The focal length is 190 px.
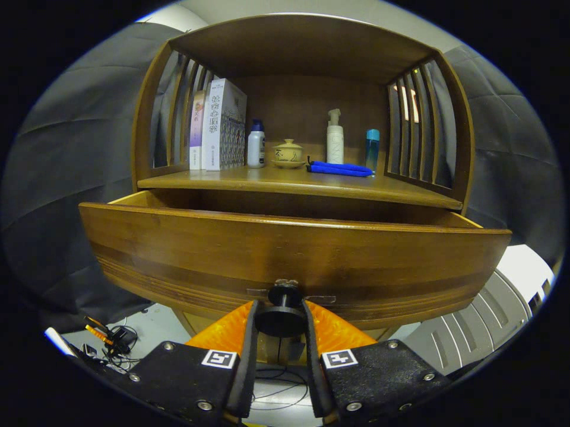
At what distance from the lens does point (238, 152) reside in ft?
1.568

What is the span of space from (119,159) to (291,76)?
2.542ft

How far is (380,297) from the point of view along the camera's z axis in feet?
0.484

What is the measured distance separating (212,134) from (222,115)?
0.172 ft

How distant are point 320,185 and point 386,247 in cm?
13.4

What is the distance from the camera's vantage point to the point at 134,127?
0.706 feet

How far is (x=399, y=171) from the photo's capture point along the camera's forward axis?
0.438m

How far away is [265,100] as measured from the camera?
0.498 meters

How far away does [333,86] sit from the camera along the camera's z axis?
0.460 meters

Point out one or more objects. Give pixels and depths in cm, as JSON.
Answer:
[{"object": "blue bottle", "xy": [372, 148], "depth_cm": 43.6}, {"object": "white bottle", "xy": [256, 144], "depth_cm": 42.5}, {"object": "small lidded ceramic jar", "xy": [287, 153], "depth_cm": 43.7}, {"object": "dark round knob", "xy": [281, 313], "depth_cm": 11.1}, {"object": "countertop", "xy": [274, 181], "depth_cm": 26.1}, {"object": "blue cloth", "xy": [339, 169], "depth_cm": 39.8}]

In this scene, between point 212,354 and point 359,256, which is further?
point 359,256

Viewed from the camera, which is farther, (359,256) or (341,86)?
(341,86)

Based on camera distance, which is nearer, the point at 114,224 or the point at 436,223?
the point at 114,224

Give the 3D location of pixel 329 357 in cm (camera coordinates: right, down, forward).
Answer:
(2.0, 7.0, 5.9)

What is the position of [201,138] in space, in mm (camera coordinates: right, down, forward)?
(-189, -200, 386)

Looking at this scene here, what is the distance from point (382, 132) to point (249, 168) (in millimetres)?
424

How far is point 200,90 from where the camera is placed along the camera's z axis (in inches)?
13.91

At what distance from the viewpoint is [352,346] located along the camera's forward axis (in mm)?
71
